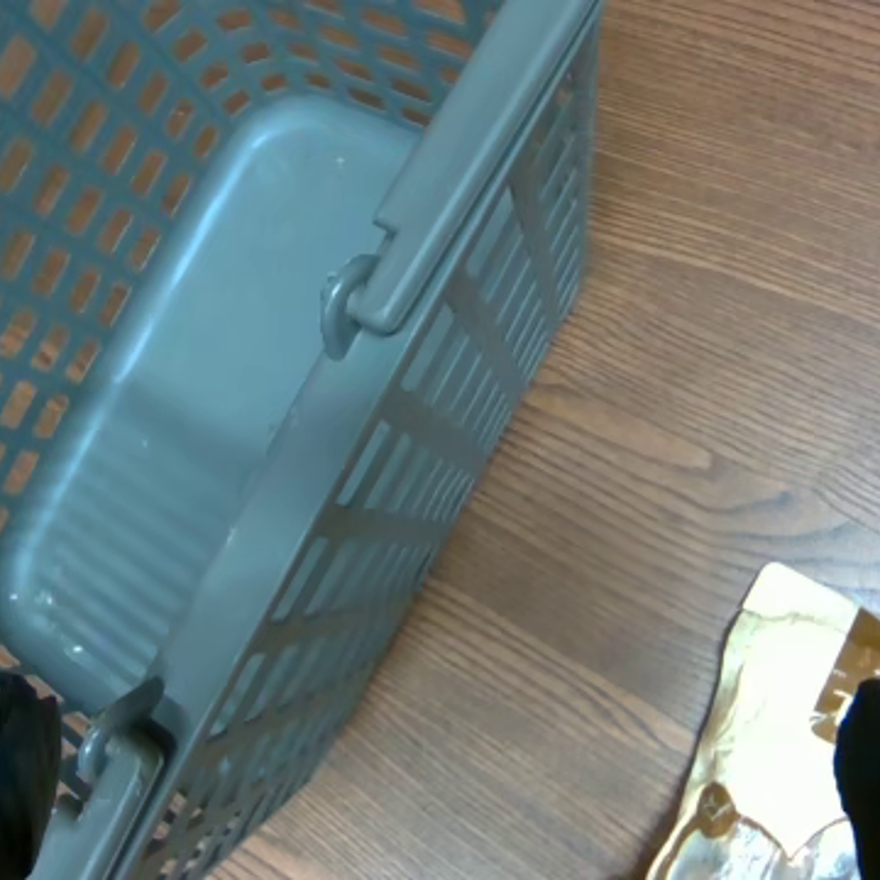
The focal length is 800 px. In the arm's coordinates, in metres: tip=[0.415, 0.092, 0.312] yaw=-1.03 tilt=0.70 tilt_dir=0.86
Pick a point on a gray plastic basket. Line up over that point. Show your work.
Gray plastic basket: at (111, 272)
Where the gripper would land: (588, 634)
Gap right in the picture ≈ -0.248 m
Gap up in the picture ≈ 0.192 m
Picture right, in the arm's axes = (cos(yaw), sin(yaw)) = (cos(-1.03), sin(-1.03)) = (0.515, -0.857)
Picture up, in the arm's axes = (-sin(yaw), cos(yaw)) = (0.857, 0.515)
Move = gap right × picture right + gap up × picture up = -0.248 × (0.515, -0.857) + 0.192 × (0.857, 0.515) = (0.037, 0.311) m
Target = tip + move = (0.415, 0.092) + (0.037, 0.311) = (0.452, 0.403) m
Length of the move = √(0.037² + 0.311²) = 0.313 m
Already lined up (within 0.02 m)? 0.313 ≥ 0.02, so no
